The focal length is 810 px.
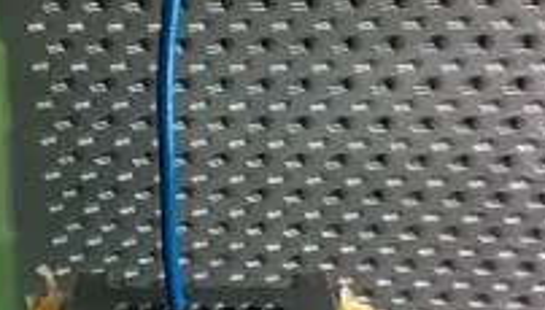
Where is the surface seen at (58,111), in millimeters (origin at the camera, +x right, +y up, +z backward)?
(-111, 23, -414)

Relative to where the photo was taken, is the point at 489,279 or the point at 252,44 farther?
the point at 489,279

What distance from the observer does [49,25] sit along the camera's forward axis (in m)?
0.396

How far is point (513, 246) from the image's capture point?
0.442 meters

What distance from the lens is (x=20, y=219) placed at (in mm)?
440

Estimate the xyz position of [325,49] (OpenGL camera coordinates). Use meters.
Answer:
(0.025, 0.050, -0.398)

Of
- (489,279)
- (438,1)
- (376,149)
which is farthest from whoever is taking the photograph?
(489,279)

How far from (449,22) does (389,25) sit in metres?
0.027

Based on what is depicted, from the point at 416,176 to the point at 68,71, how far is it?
18.4 cm

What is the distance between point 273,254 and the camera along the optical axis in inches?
17.46

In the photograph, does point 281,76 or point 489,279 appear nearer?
point 281,76

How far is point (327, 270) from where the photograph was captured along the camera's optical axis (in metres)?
0.448

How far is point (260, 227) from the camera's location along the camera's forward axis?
0.441m

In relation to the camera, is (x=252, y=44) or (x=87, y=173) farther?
(x=87, y=173)

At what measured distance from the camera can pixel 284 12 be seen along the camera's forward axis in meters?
0.391

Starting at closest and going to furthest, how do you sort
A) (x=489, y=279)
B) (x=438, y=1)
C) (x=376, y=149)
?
(x=438, y=1) < (x=376, y=149) < (x=489, y=279)

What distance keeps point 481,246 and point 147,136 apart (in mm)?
185

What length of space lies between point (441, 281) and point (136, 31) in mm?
210

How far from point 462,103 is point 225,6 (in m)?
0.124

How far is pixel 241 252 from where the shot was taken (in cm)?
44.3

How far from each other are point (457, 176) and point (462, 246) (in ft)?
0.140

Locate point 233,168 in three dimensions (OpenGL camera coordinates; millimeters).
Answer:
(-20, -7, -424)

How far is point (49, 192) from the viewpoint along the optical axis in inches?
17.02
